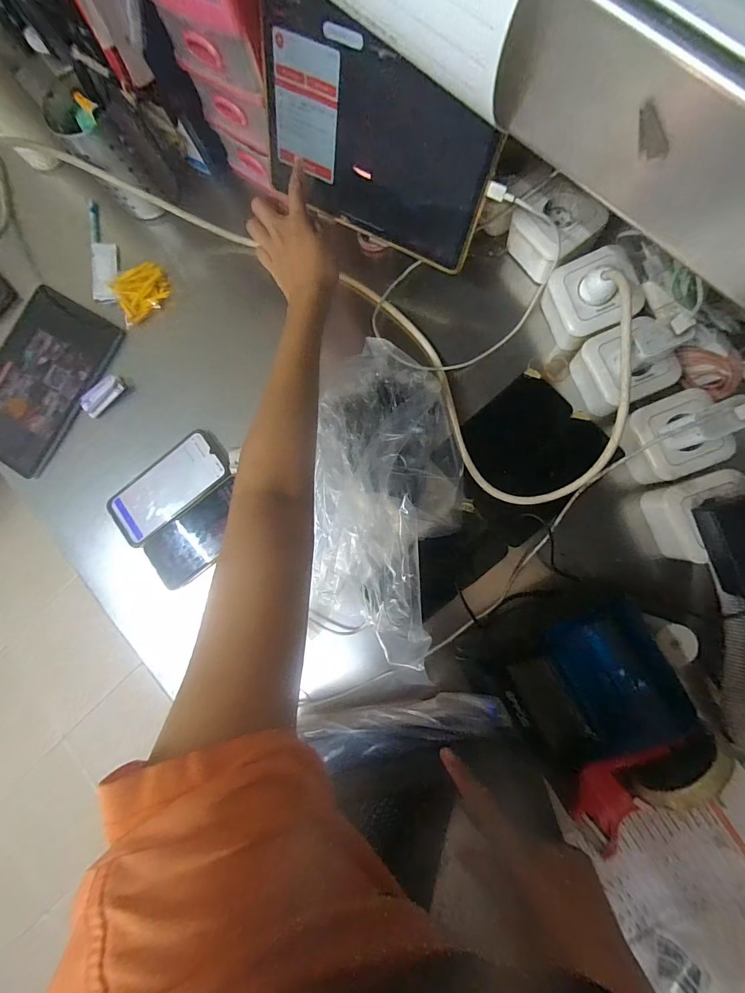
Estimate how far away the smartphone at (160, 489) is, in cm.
51.8
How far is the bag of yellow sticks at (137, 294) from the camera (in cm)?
56.3
